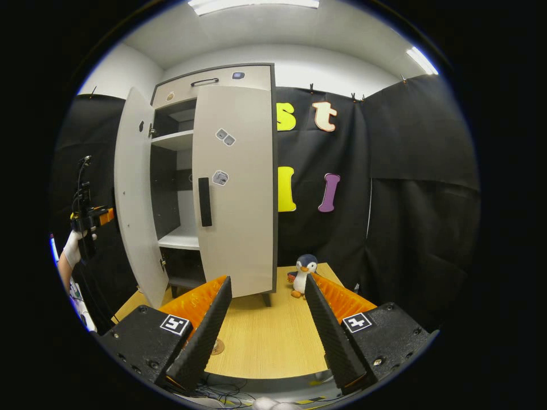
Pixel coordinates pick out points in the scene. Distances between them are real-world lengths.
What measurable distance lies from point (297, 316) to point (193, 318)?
66.9cm

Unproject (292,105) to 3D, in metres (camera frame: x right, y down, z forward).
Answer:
(0.144, -0.794, 1.146)

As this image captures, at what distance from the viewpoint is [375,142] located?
1.186m

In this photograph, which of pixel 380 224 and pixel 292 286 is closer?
pixel 292 286

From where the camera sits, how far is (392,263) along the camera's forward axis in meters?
1.034

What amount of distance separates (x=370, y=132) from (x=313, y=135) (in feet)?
1.597

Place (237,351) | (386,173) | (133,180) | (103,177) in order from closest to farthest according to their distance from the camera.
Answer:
(237,351) < (133,180) < (103,177) < (386,173)

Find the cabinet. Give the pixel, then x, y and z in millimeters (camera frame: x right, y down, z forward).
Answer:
(217,91), at (-173, -439, 501)

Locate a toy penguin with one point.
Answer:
(304,275)

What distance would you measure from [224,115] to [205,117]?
0.059 meters

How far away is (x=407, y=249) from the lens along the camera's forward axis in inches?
36.76

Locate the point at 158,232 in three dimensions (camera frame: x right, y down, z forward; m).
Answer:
(-0.506, 0.124, 0.707)

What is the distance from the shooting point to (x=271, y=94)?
0.547 meters

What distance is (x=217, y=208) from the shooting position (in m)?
0.539

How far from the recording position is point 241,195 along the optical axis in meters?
0.553

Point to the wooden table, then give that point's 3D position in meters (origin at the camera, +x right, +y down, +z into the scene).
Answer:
[262, 341], at (-0.023, 0.506, 0.458)

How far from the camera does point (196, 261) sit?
3.028 feet

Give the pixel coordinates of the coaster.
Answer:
(217, 346)

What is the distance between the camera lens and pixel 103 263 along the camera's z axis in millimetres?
732

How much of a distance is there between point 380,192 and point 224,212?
3.685 ft

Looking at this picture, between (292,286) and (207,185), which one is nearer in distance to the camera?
(207,185)
